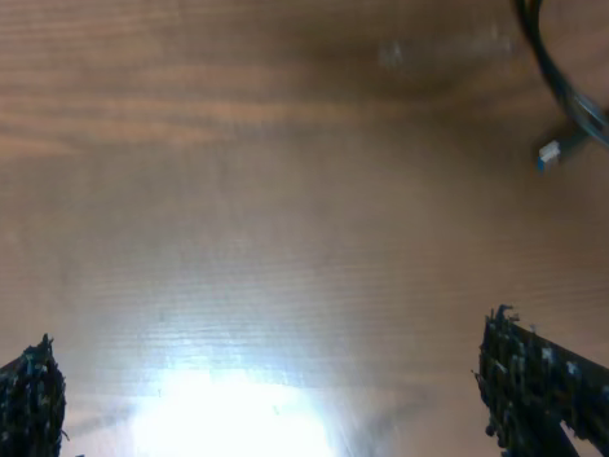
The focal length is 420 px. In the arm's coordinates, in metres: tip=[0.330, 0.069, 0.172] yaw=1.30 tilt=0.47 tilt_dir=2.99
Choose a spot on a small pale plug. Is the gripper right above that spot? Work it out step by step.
Small pale plug: pixel (548, 154)
Spot straight below the gripper: (273, 285)
Offset right in the picture ≈ 0.170 m
Offset up in the picture ≈ 0.084 m
Picture right, in the arm's axes = (cos(yaw), sin(yaw)) = (cos(1.30), sin(1.30)) = (0.267, 0.964)
Picture up, in the arm's axes = (-sin(yaw), cos(yaw)) = (-0.964, 0.267)
Move = offset right · picture right + offset up · picture up = 0.170 · (0.267, 0.964) + 0.084 · (-0.964, 0.267) = (-0.036, 0.186) m
Goal = tip + move = (0.330, 0.069) + (-0.036, 0.186) = (0.294, 0.255) m
Distance to move = √((-0.036)² + 0.186²) = 0.189 m
Lined up (within 0.02 m)? 0.189 ≥ 0.02, so no
